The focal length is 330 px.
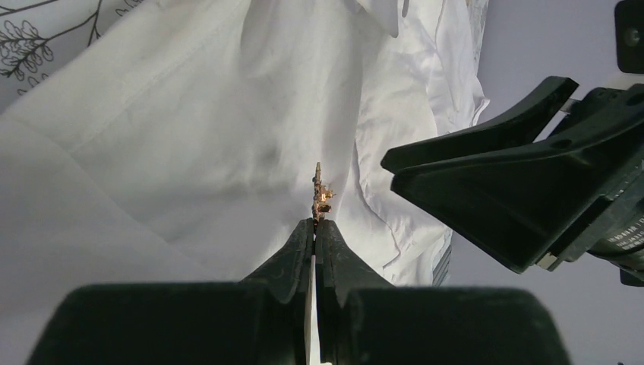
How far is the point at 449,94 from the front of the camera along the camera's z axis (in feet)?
1.35

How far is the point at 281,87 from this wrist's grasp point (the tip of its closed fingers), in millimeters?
78

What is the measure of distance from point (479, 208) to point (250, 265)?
12.6 centimetres

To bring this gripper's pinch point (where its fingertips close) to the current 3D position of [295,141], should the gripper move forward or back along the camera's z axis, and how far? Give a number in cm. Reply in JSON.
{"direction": "forward", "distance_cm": 4.4}

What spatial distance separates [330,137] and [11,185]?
0.17 meters

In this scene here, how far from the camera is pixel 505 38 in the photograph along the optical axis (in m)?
0.71

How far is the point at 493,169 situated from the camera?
161mm

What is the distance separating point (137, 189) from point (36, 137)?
0.110 ft

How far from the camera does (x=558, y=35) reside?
2.177 ft

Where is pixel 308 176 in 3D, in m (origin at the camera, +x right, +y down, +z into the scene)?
(-0.010, -0.006, 0.213)

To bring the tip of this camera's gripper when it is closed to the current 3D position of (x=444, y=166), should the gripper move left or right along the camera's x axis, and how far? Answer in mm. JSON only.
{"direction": "right", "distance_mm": 64}

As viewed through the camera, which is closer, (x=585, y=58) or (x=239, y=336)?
(x=239, y=336)

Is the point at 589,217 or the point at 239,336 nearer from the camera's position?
the point at 239,336

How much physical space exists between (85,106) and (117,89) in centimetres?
1.2

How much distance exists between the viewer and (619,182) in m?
0.15

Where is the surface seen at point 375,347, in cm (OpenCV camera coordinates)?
(0.5, 1.5, 2.9)

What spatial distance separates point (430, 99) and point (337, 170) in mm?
214

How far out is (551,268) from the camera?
170 mm

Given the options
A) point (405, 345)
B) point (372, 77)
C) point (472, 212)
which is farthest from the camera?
point (372, 77)

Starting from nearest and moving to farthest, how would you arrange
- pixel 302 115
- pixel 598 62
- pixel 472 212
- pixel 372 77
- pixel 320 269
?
pixel 320 269, pixel 472 212, pixel 302 115, pixel 372 77, pixel 598 62

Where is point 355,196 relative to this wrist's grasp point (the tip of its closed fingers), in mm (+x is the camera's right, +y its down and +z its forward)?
(29, -10, 128)

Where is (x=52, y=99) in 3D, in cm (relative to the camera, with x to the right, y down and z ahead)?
(-8.0, -2.5, 9.5)

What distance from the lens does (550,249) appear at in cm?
16.9

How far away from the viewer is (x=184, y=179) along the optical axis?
0.441 ft

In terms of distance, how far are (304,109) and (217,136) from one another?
6.6 cm

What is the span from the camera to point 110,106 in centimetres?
10.8
